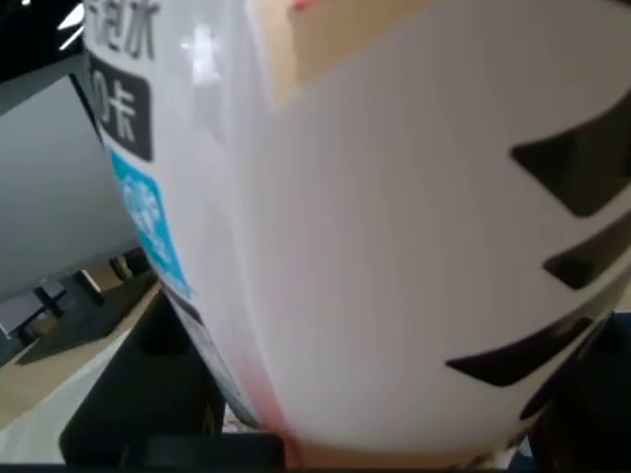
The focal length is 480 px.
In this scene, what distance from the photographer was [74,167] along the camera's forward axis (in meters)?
0.78

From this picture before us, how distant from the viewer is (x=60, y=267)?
87.4 centimetres

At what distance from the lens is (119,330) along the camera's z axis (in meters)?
0.80

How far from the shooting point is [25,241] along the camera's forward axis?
35.10 inches

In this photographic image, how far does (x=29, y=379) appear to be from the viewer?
0.82m

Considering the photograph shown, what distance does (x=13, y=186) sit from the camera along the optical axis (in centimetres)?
85.9
